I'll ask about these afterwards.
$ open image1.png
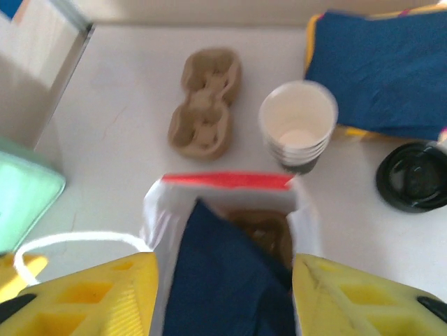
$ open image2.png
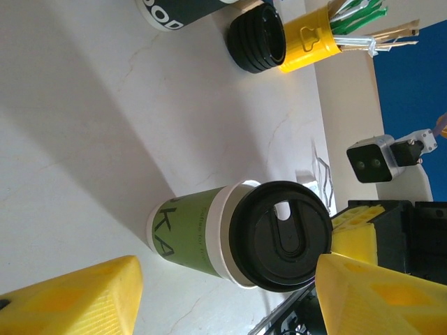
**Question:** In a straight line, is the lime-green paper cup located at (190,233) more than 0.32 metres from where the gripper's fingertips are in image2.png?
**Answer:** no

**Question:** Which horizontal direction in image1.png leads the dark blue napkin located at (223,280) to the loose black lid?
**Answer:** right

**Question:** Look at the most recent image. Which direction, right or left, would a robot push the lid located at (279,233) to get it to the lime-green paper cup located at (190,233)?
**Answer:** left

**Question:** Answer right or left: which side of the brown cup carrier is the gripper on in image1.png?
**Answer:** left

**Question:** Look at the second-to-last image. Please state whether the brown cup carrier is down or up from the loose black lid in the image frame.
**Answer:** down

